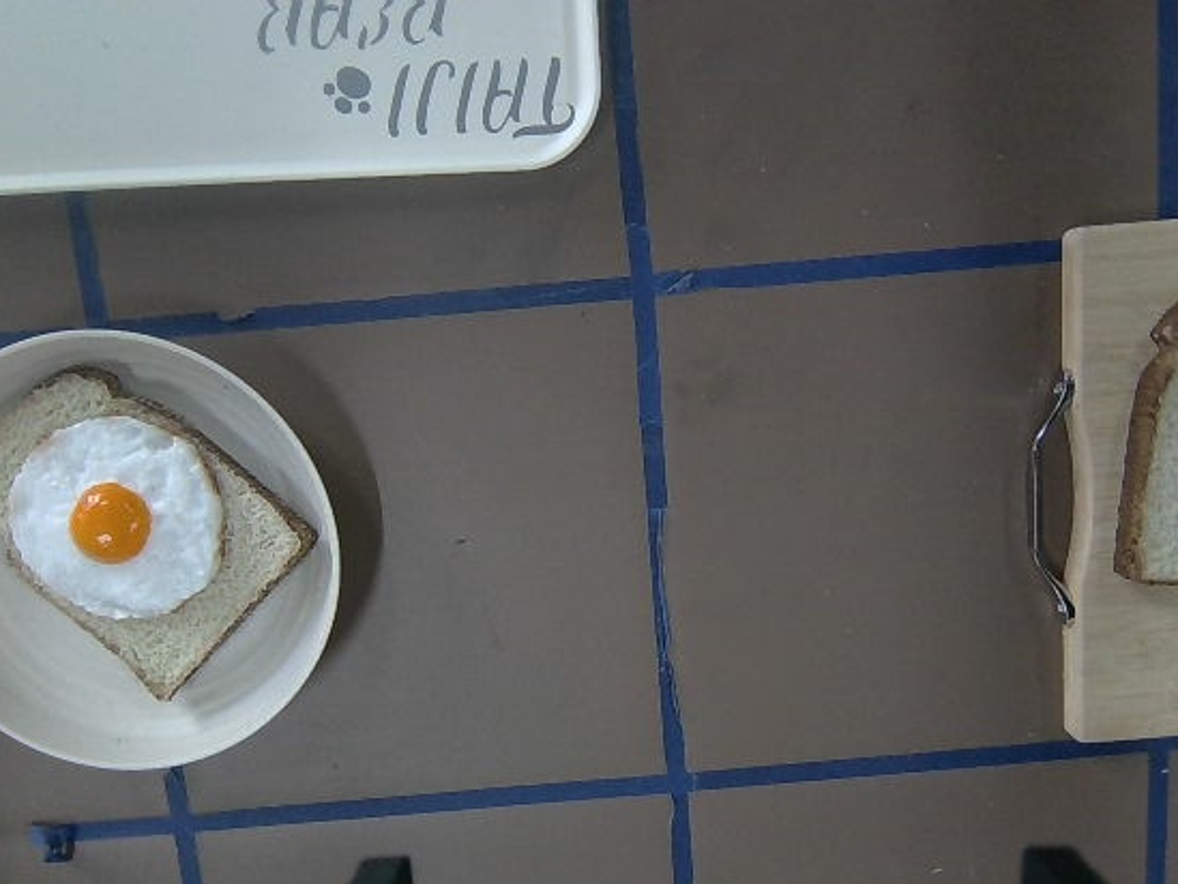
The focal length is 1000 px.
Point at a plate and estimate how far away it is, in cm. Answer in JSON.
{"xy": [24, 666], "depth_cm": 46.6}
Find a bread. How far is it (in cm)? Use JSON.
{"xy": [269, 537], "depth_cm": 44.7}
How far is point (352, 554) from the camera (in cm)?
47.0
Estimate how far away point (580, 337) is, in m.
0.452
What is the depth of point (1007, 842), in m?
0.499
